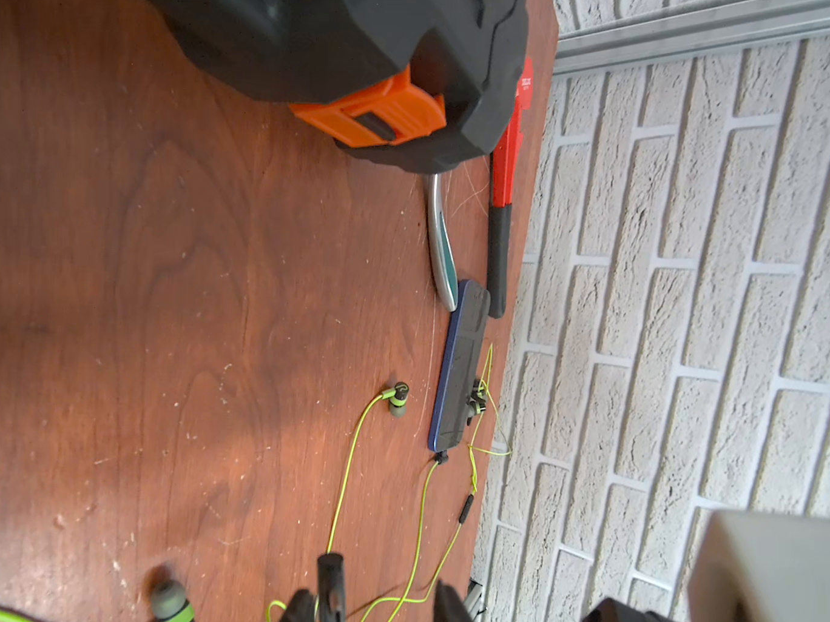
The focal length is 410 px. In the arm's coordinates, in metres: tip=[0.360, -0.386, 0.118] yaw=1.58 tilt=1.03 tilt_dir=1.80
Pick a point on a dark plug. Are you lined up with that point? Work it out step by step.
Dark plug: at (331, 582)
Where the gripper would land if it went straight down: (143, 478)
Offset right in the image ~ 0.003 m
Offset up in the image ~ -0.007 m
Image right, in the arm's axes = (cos(yaw), sin(yaw)) = (cos(1.58), sin(1.58)) = (-0.009, 1.000)
Image up, in the arm's axes = (-sin(yaw), cos(yaw)) = (-1.000, -0.009)
Move = offset right * image right + offset up * image up = 0.003 * (-0.009, 1.000) + (-0.007) * (-1.000, -0.009) = (0.007, 0.003) m
Goal = tip + move = (0.360, -0.386) + (0.007, 0.003) = (0.367, -0.383) m
Length of the move = sqrt(0.007**2 + 0.003**2) = 0.008 m
Lined up (within 0.02 m)? 0.008 < 0.02, so yes
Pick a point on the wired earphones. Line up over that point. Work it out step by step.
Wired earphones: at (173, 614)
Where the gripper would land if it went straight down: (143, 478)
Offset right in the image ~ 0.000 m
Offset up in the image ~ -0.053 m
Image right, in the arm's axes = (cos(yaw), sin(yaw)) = (cos(1.58), sin(1.58)) = (-0.009, 1.000)
Image up, in the arm's axes = (-sin(yaw), cos(yaw)) = (-1.000, -0.009)
Move = offset right * image right + offset up * image up = 0.000 * (-0.009, 1.000) + (-0.053) * (-1.000, -0.009) = (0.053, 0.000) m
Goal = tip + move = (0.360, -0.386) + (0.053, 0.000) = (0.413, -0.386) m
Length of the move = sqrt(0.053**2 + 0.000**2) = 0.053 m
Lined up to begin with (within 0.02 m)? 0.053 >= 0.02, so no
